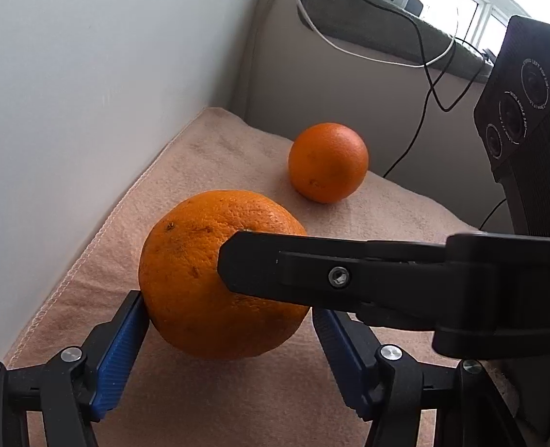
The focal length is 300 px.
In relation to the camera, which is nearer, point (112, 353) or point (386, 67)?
point (112, 353)

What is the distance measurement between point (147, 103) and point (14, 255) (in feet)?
0.386

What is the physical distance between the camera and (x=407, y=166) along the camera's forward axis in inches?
17.04

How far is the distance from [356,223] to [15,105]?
0.235 m

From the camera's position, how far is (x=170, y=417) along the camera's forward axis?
102mm

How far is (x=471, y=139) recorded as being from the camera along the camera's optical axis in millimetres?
383

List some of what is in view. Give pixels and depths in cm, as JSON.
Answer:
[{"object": "pink towel", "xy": [237, 428], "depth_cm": 10.8}, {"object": "white wall", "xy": [18, 88], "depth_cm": 5.7}]

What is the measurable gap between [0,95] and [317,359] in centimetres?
17.6

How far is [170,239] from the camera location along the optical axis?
0.100 metres

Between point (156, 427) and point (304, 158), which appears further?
point (304, 158)

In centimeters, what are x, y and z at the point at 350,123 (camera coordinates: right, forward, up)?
(11.5, 41.4, 14.5)

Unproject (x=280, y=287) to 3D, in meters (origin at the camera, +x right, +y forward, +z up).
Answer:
(0.002, 0.080, -0.017)

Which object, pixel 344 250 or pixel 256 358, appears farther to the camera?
pixel 256 358

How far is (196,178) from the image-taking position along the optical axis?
0.690ft

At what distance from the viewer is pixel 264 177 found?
0.243m

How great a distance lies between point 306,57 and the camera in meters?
0.367

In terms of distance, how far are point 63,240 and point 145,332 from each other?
6.3 cm

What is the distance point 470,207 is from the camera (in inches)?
17.98
